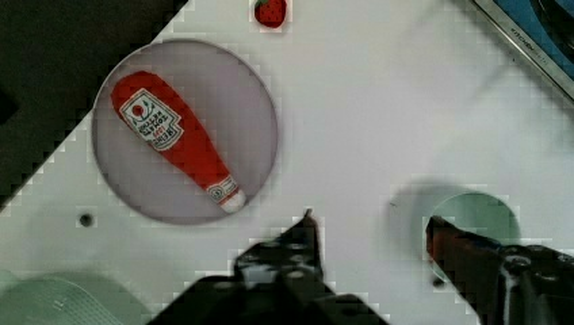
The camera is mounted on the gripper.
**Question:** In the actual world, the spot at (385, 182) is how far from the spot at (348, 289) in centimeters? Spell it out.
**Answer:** Sixteen centimetres.

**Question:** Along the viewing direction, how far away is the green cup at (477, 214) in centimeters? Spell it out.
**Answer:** Sixty centimetres.

